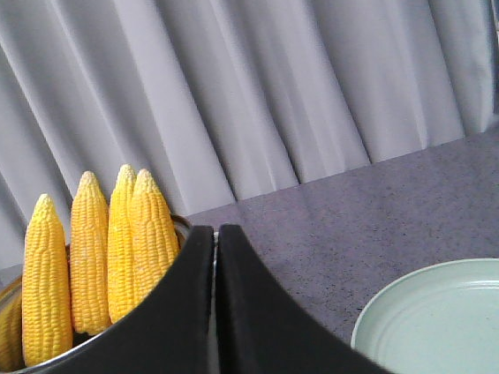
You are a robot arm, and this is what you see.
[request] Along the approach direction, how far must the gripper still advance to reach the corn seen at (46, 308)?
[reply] 26.0 centimetres from the fingertips.
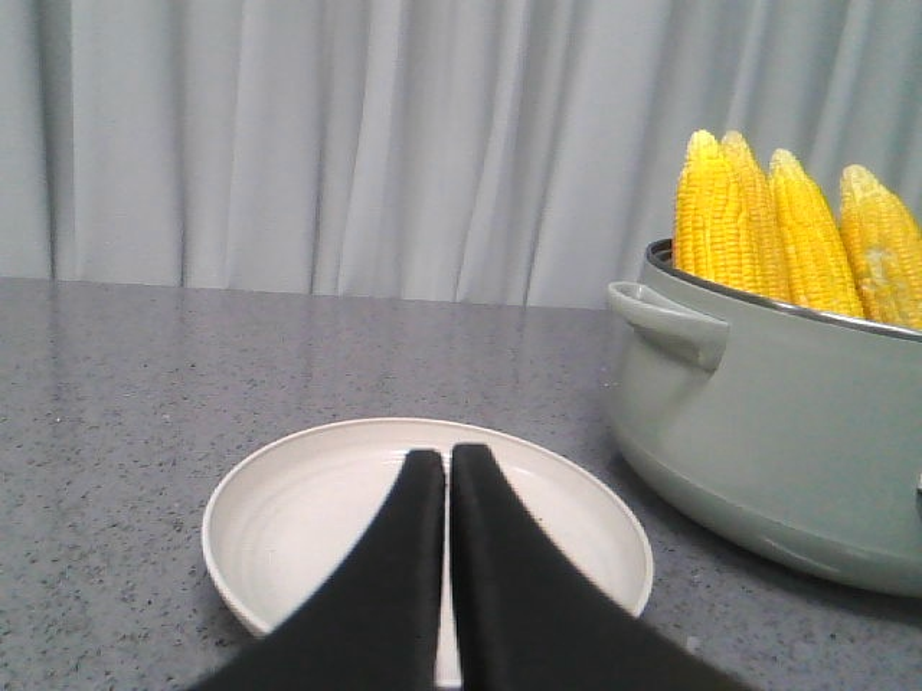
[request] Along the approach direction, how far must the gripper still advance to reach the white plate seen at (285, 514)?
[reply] 18.2 centimetres from the fingertips.
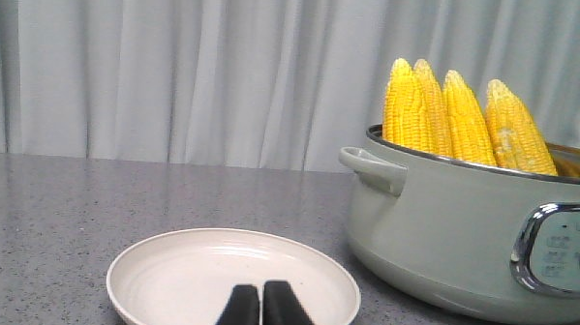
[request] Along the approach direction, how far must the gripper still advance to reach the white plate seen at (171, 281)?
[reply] 24.5 centimetres from the fingertips.
